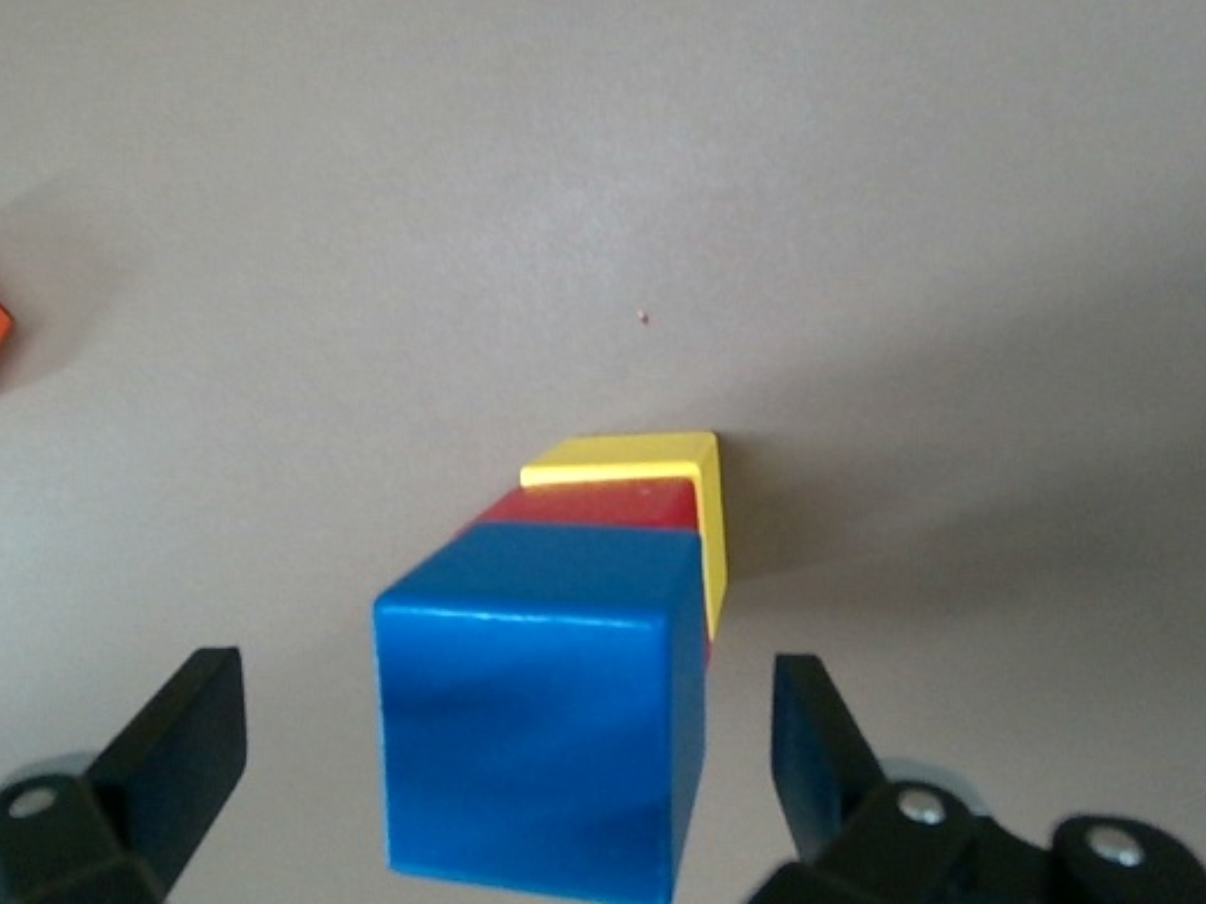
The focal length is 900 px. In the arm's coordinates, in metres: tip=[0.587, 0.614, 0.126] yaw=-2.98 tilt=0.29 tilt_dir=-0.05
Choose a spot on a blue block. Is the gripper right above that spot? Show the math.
Blue block: at (544, 730)
Spot straight below the gripper: (518, 677)
Error right in the image ≈ 0.009 m
Error up in the image ≈ -0.002 m
Image right, in the arm's axes = (cos(yaw), sin(yaw)) = (cos(-2.98), sin(-2.98)) = (-0.987, -0.161)
Image up, in the arm's axes = (-sin(yaw), cos(yaw)) = (0.161, -0.987)
Move = error right * image right + error up * image up = 0.009 * (-0.987, -0.161) + (-0.002) * (0.161, -0.987) = (-0.009, 0.001) m
Target = tip + move = (0.587, 0.614) + (-0.009, 0.001) = (0.578, 0.615) m
Distance to move = sqrt((-0.009)^2 + 0.001^2) = 0.009 m
Lined up (within 0.02 m)? 0.009 < 0.02, so yes
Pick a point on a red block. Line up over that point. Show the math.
Red block: at (596, 507)
Spot straight below the gripper: (518, 677)
Error right in the image ≈ 0.000 m
Error up in the image ≈ 0.018 m
Image right, in the arm's axes = (cos(yaw), sin(yaw)) = (cos(-2.98), sin(-2.98)) = (-0.987, -0.161)
Image up, in the arm's axes = (-sin(yaw), cos(yaw)) = (0.161, -0.987)
Move = error right * image right + error up * image up = 0.000 * (-0.987, -0.161) + 0.018 * (0.161, -0.987) = (0.003, -0.018) m
Target = tip + move = (0.587, 0.614) + (0.003, -0.018) = (0.590, 0.596) m
Distance to move = sqrt(0.003^2 + (-0.018)^2) = 0.018 m
Lined up to begin with (within 0.02 m)? 0.018 < 0.02, so yes
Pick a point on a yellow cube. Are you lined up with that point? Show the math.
Yellow cube: at (630, 463)
Spot straight below the gripper: (518, 677)
Error right in the image ≈ 0.001 m
Error up in the image ≈ 0.023 m
Image right, in the arm's axes = (cos(yaw), sin(yaw)) = (cos(-2.98), sin(-2.98)) = (-0.987, -0.161)
Image up, in the arm's axes = (-sin(yaw), cos(yaw)) = (0.161, -0.987)
Move = error right * image right + error up * image up = 0.001 * (-0.987, -0.161) + 0.023 * (0.161, -0.987) = (0.003, -0.023) m
Target = tip + move = (0.587, 0.614) + (0.003, -0.023) = (0.590, 0.591) m
Distance to move = sqrt(0.003^2 + (-0.023)^2) = 0.023 m
Lined up (within 0.02 m)? 0.023 >= 0.02, so no
